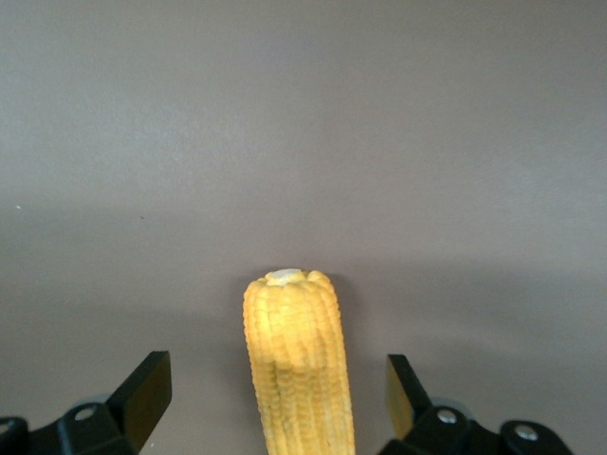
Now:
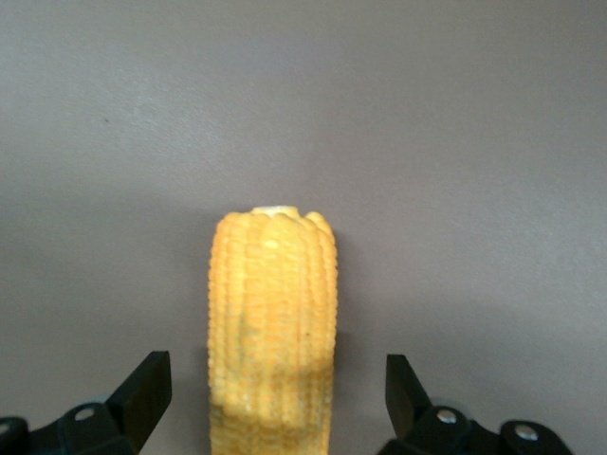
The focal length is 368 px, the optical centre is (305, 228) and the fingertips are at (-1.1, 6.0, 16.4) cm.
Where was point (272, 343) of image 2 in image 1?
[298, 378]
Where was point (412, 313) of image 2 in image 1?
[405, 328]
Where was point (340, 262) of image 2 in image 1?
[340, 303]
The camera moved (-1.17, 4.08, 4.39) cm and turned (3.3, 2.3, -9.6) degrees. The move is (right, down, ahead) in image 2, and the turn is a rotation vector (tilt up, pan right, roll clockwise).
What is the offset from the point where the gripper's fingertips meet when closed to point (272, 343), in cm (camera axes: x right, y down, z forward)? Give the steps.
In image 1: (298, 378)
Lens distortion: small
Without the rotation = (298, 378) rotated by (-3.3, -2.3, 9.6) degrees = (255, 399)
Shift in y = 399 - 343 = 56 px
Pixels from centre = 399 - 228 = 171 px
Depth = (focal length · move down - pixels from centre · move ahead) / shift = (368 · 4.08 - 171 · 4.39) / 56 = (1501.44 - 750.69) / 56 = 750.75 / 56 = 13.4 cm
Right of the camera = (x - centre x) · depth / focal length = (272 - 305) · 13.4 / 368 = -1.2 cm
Down from the camera = (y - centre y) · depth / focal length = (343 - 228) · 13.4 / 368 = 4.2 cm
Offset = (right, down, depth) - fingertips = (-1.2, 4.2, 13.4) - (-1.1, 6.0, 16.4) = (-0.1, -1.8, -3.0) cm
Between the fingers? no
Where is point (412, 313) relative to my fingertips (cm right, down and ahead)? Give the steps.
In image 1: (405, 328)
Lens distortion: small
Without the rotation = (405, 328) rotated by (-3.3, -2.3, 9.6) degrees = (371, 364)
Shift in y = 364 - 313 = 51 px
Pixels from centre = 364 - 228 = 136 px
Depth = (focal length · move down - pixels from centre · move ahead) / shift = (368 · 4.08 - 136 · 4.39) / 51 = (1501.44 - 597.04) / 51 = 904.4 / 51 = 17.7 cm
Right of the camera = (x - centre x) · depth / focal length = (412 - 305) · 17.7 / 368 = 5.1 cm
Down from the camera = (y - centre y) · depth / focal length = (313 - 228) · 17.7 / 368 = 4.1 cm
Offset = (right, down, depth) - fingertips = (5.1, 4.1, 17.7) - (-1.1, 6.0, 16.4) = (6.2, -1.9, 1.3) cm
Between the fingers? no
